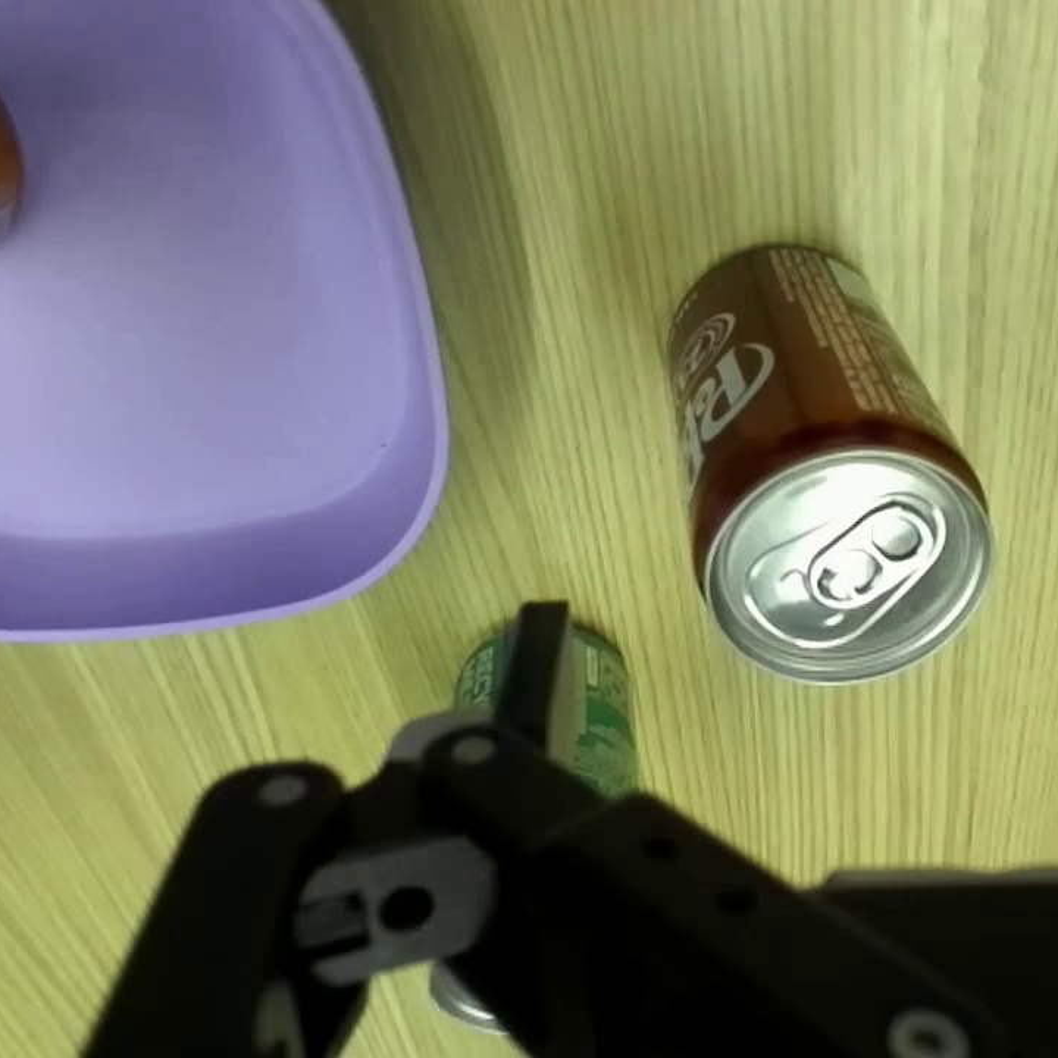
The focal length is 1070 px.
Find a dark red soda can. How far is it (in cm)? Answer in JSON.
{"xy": [789, 351], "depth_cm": 21.6}
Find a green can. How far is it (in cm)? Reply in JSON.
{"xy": [609, 725], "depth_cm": 30.3}
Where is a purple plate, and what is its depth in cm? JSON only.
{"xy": [181, 340], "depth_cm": 27.6}
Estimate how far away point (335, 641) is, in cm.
33.6
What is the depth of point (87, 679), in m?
0.34
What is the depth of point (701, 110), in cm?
25.3
